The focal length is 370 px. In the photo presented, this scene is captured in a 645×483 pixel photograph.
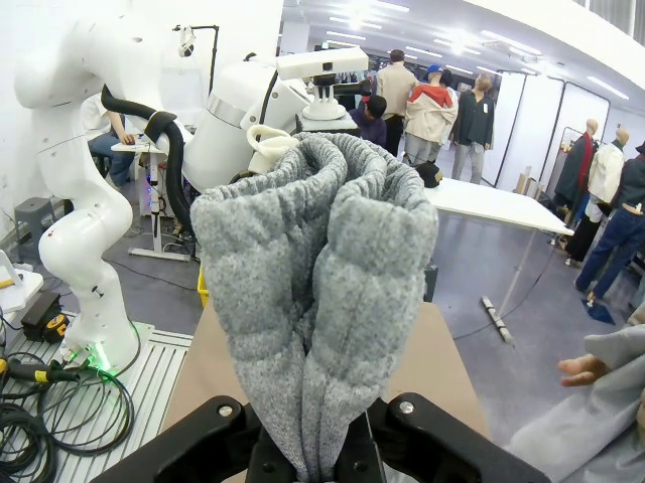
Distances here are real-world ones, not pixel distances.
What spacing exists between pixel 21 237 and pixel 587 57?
6.286m

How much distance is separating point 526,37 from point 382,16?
86.02 inches

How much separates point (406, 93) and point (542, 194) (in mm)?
2335

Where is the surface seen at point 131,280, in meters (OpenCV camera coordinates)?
(-1.232, 0.182, 2.139)

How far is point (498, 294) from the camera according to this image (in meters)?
2.693

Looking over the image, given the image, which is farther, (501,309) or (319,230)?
(501,309)

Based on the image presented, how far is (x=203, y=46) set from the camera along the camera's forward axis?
2.082m

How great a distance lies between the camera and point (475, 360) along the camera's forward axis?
199.3 centimetres

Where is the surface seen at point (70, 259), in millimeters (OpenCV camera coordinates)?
(-460, 13, 556)

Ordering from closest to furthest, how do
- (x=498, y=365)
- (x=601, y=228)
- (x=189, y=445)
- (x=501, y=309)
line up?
(x=189, y=445) → (x=498, y=365) → (x=501, y=309) → (x=601, y=228)

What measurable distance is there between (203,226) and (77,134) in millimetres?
702

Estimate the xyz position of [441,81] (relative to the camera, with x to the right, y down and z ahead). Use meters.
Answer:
(1.294, -1.860, 3.539)

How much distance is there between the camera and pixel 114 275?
69.8cm

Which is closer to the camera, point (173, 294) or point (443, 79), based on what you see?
point (173, 294)

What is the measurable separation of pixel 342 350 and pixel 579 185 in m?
4.388

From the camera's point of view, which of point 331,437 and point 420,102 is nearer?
point 331,437

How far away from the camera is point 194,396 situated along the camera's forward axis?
590mm

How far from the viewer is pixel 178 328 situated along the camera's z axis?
1870 millimetres

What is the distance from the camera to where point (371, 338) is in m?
0.078

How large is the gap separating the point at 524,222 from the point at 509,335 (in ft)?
2.795

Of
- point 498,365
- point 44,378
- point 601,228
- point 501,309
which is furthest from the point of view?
point 601,228

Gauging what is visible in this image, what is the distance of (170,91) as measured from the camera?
85.15 inches

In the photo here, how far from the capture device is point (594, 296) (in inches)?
105.95
